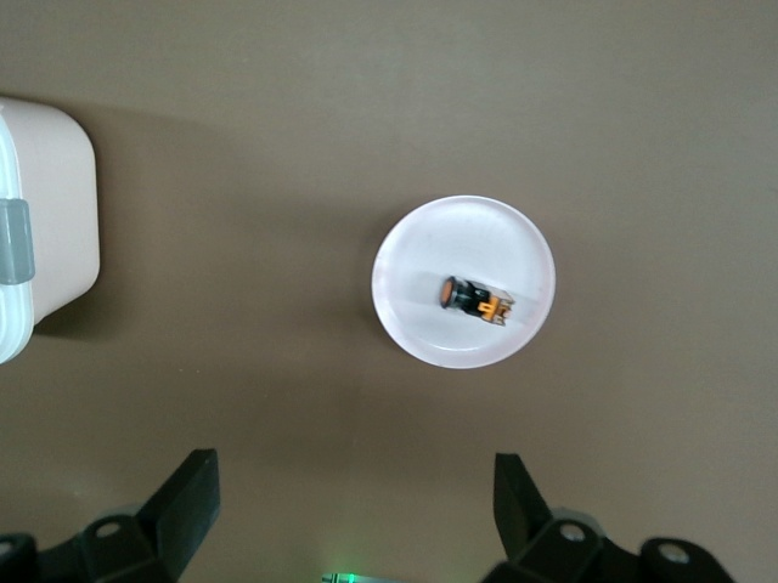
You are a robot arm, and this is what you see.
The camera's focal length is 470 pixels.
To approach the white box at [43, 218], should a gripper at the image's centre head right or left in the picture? left
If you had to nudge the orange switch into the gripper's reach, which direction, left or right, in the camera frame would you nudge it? left
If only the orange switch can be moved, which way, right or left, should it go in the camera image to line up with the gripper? left
